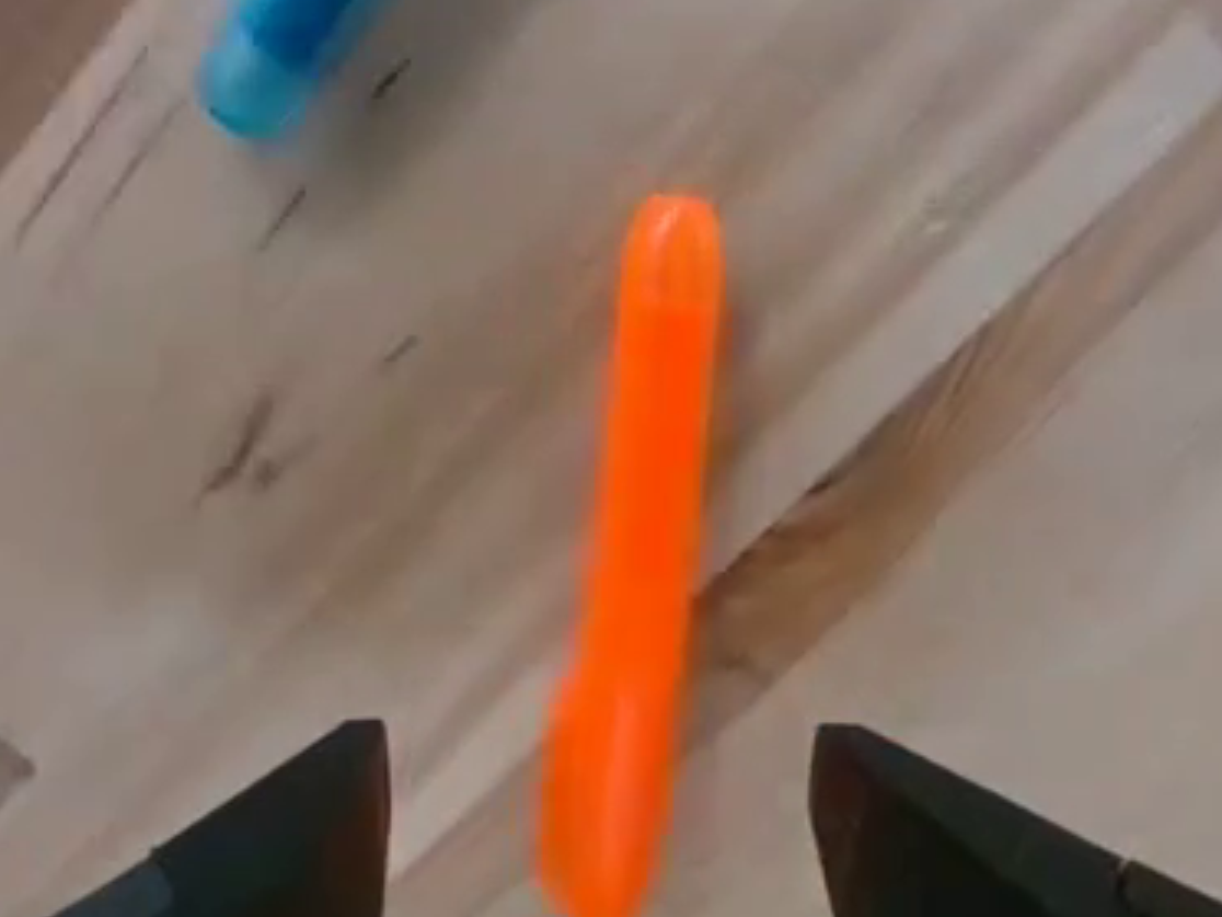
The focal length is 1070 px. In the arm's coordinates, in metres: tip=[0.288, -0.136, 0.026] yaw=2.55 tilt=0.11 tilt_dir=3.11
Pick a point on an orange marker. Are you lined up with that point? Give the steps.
Orange marker: pixel (635, 560)
Spot straight below the gripper: (596, 717)
Error right in the image: about 0.004 m
Error up in the image: about 0.019 m
Image right, in the arm's axes = (cos(yaw), sin(yaw)) = (cos(2.55), sin(2.55)) = (-0.830, 0.558)
Image up, in the arm's axes = (-sin(yaw), cos(yaw)) = (-0.558, -0.830)
Move = error right * image right + error up * image up = 0.004 * (-0.830, 0.558) + 0.019 * (-0.558, -0.830) = (-0.014, -0.014) m
Goal = tip + move = (0.288, -0.136) + (-0.014, -0.014) = (0.274, -0.150) m
Distance to move = sqrt((-0.014)^2 + (-0.014)^2) = 0.01980 m
Lined up (within 0.02 m)? 0.01980 < 0.02, so yes
